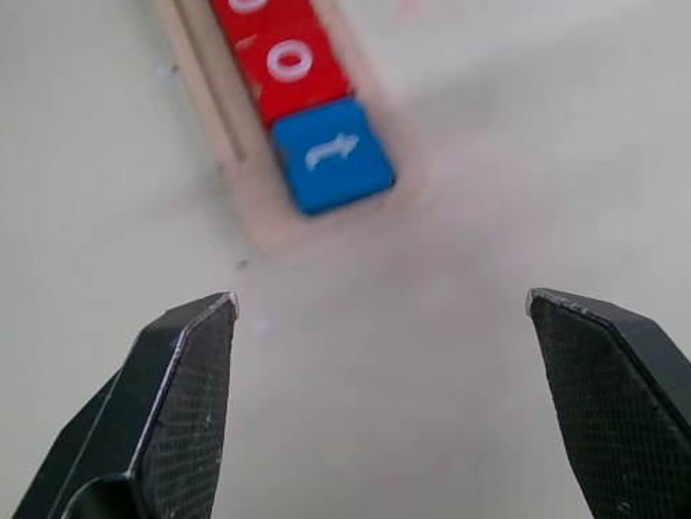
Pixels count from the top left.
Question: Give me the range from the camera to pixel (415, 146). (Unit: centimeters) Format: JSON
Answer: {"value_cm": 18.5}

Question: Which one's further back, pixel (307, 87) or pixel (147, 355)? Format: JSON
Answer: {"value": "pixel (307, 87)"}

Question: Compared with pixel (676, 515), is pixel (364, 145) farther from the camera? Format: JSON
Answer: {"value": true}

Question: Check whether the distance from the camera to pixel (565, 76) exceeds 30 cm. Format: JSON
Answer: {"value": false}

